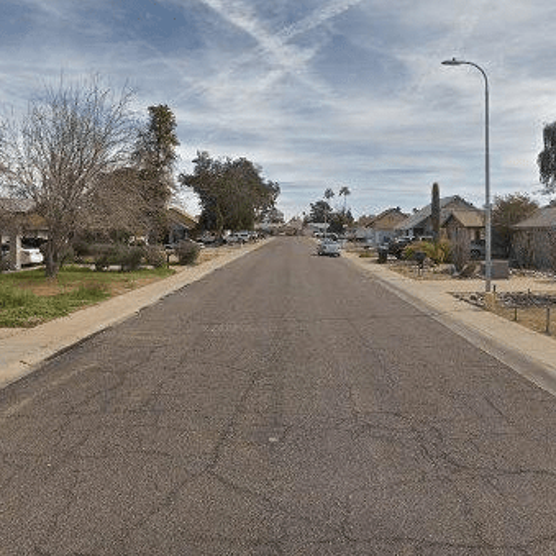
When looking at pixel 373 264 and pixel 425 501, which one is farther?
pixel 373 264

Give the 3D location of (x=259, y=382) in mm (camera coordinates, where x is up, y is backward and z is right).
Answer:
(-1505, -9585, -264)

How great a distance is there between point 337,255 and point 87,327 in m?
43.6

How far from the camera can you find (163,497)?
17.7 feet

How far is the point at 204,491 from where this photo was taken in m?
5.54

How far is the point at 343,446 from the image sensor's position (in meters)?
6.73

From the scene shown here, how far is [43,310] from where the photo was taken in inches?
686

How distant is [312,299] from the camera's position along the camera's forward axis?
21372mm

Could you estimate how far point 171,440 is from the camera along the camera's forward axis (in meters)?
6.88

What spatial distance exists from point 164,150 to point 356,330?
134ft

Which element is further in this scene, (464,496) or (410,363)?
(410,363)

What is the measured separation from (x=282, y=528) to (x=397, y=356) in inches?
285

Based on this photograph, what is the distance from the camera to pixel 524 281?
29493 millimetres

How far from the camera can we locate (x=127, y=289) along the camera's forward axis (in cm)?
2516

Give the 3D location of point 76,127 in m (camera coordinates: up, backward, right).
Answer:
(6.87, -29.14, -9.17)

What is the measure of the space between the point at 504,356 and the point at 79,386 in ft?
24.5

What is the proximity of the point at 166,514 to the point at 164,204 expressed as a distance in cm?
3720

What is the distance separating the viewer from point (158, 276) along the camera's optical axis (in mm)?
31997

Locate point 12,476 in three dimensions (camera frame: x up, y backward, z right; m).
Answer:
(-1.75, -5.91, -2.36)

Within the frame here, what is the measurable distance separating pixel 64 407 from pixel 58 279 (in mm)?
21058

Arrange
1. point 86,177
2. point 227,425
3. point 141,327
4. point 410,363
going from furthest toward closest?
point 86,177 → point 141,327 → point 410,363 → point 227,425

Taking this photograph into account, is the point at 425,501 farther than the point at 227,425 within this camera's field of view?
No

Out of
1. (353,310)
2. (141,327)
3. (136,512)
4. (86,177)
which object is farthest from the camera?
(86,177)
